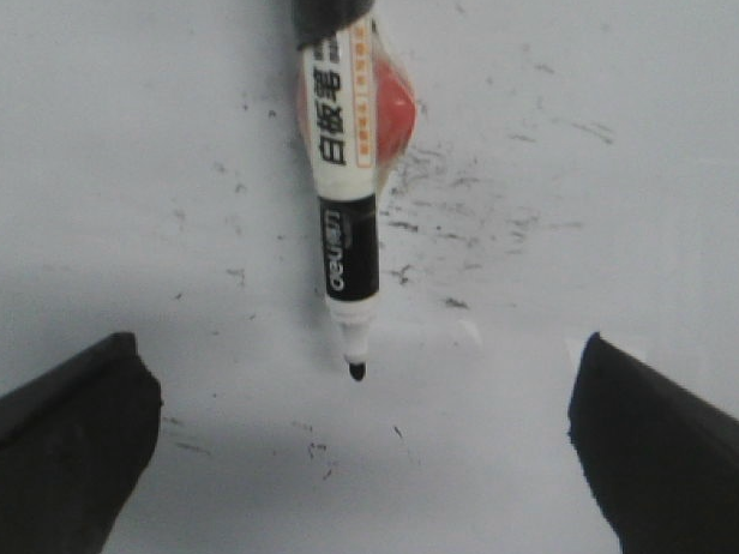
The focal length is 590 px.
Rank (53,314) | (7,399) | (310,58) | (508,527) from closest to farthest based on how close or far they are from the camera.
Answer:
(7,399), (310,58), (53,314), (508,527)

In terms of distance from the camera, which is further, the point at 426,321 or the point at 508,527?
the point at 508,527

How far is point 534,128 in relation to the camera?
6.00 inches

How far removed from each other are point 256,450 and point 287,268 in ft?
0.262

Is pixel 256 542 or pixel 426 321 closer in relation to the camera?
pixel 426 321

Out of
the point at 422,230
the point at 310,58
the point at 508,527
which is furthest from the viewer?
the point at 508,527

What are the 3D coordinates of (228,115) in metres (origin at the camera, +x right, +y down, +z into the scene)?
(-0.038, -0.043, 0.155)

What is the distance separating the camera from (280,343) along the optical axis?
0.194 meters

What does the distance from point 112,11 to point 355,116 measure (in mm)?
69

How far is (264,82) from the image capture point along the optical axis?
0.150m

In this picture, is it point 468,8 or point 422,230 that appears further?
point 422,230

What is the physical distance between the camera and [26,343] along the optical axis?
0.199 metres

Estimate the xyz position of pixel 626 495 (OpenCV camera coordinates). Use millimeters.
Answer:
(37, 31, 86)

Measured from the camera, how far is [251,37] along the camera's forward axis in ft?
0.475

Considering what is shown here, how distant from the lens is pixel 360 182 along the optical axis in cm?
13.5

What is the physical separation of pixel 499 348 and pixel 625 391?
0.342 ft

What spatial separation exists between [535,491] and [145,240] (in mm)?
164

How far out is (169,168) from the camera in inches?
6.45

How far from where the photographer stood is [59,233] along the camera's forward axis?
17.7 centimetres

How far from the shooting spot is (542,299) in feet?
0.589

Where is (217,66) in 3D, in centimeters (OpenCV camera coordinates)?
(-3.9, -5.4, 14.9)

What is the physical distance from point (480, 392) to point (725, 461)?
13.5 cm
